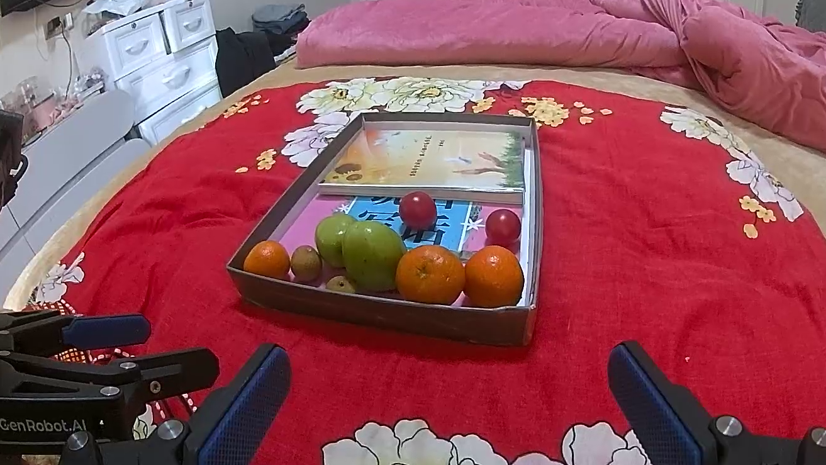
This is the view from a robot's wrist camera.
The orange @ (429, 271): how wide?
41mm
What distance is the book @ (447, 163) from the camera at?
399mm
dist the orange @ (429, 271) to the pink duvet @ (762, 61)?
647mm
